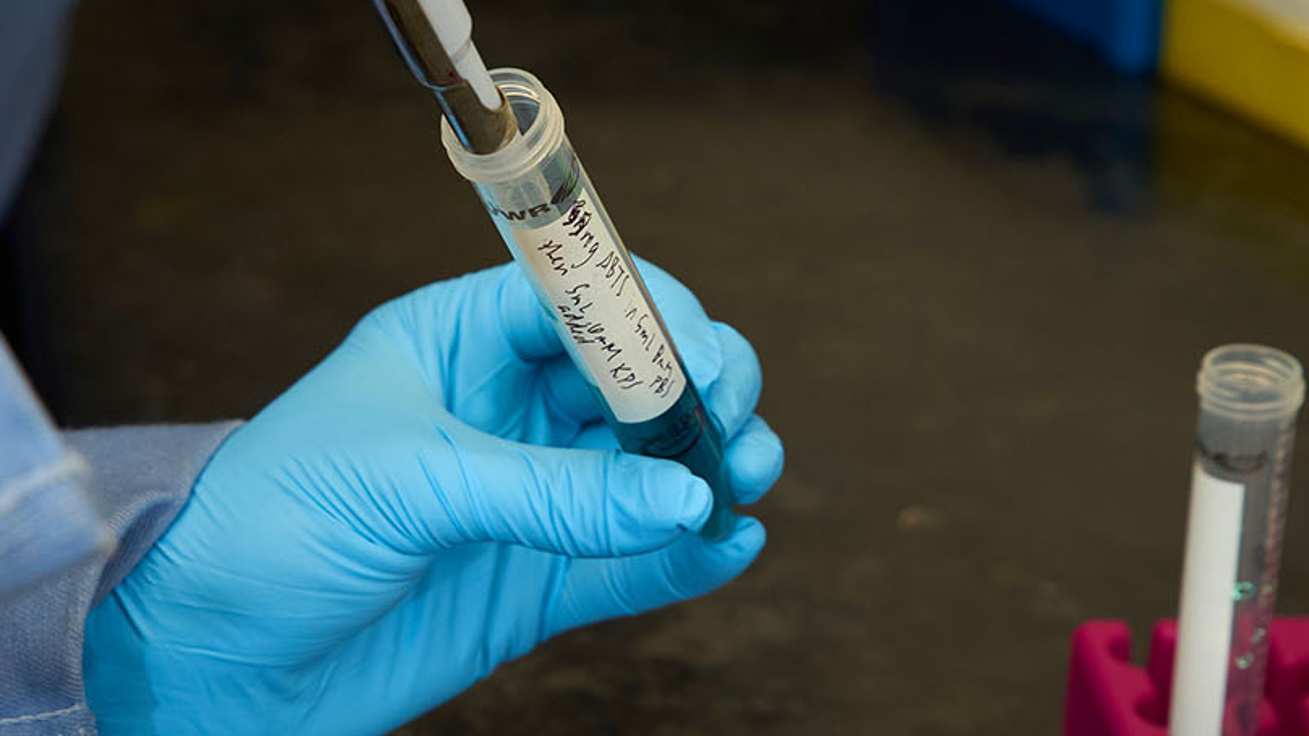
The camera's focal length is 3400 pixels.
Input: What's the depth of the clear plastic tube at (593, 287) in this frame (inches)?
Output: It's about 21 in away.
